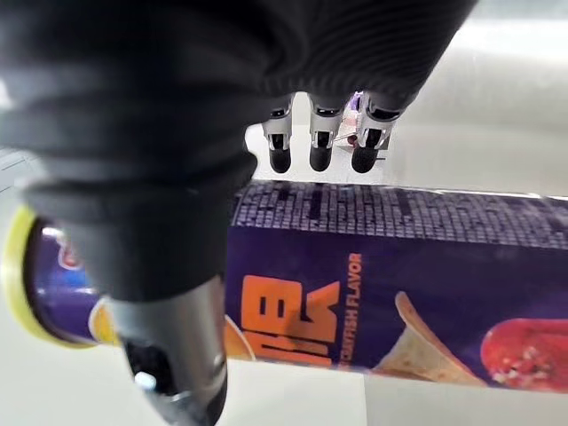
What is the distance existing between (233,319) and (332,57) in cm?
7.9

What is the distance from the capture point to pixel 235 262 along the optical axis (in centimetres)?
8.5

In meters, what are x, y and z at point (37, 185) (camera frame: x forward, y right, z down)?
(0.049, -0.044, -0.007)

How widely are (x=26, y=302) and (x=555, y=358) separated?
16.6 centimetres

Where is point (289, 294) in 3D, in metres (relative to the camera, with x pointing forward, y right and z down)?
(0.084, 0.004, 0.022)

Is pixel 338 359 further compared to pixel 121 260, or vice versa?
pixel 338 359

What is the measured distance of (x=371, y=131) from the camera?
0.149 metres

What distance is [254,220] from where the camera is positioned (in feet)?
0.286

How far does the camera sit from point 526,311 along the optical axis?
0.076m

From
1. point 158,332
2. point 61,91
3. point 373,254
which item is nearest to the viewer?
point 61,91

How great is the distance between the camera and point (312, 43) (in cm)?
6.0

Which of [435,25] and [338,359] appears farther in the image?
[338,359]

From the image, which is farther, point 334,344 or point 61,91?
point 334,344

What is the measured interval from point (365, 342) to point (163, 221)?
7.0cm

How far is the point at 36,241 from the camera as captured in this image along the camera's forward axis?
0.089m

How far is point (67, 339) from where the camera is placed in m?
0.097

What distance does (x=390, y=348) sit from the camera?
8.4cm

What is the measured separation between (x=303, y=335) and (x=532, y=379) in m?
0.071

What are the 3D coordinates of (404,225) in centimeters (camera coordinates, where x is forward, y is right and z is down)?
(8.5, 4.0, 0.1)

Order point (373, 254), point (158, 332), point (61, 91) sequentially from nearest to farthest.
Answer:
point (61, 91), point (158, 332), point (373, 254)

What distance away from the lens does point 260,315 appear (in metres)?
0.085

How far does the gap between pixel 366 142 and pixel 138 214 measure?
147mm

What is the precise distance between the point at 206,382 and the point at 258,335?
0.069 feet
